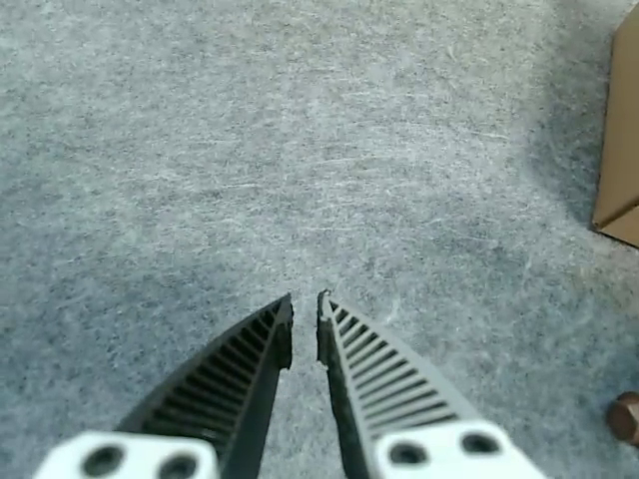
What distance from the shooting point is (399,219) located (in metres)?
0.203

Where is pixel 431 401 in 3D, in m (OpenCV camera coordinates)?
(0.022, 0.031, 0.087)

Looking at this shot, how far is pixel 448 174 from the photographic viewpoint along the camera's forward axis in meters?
0.216

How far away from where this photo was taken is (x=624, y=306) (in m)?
0.196

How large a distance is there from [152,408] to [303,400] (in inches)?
3.49

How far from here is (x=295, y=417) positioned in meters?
0.163

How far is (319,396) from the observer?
16.7 cm

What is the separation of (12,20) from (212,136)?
12.8cm

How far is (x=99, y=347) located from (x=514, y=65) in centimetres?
25.1

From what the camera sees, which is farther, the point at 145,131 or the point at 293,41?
the point at 293,41

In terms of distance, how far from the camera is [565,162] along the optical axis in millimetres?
227

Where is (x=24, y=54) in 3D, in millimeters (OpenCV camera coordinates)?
(-146, -92, 223)

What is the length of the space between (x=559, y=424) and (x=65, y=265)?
0.201 m

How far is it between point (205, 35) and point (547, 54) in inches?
7.60

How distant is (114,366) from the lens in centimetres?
16.5

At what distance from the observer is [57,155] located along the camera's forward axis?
0.656 feet

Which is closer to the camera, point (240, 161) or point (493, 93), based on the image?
point (240, 161)

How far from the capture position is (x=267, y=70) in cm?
23.3

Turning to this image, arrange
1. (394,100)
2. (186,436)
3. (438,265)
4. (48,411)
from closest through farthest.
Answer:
1. (186,436)
2. (48,411)
3. (438,265)
4. (394,100)

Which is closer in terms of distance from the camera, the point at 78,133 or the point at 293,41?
the point at 78,133

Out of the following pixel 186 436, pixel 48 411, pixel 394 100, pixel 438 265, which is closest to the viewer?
pixel 186 436

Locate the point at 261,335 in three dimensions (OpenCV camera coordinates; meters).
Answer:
(-0.015, 0.025, 0.116)

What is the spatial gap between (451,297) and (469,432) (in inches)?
4.51
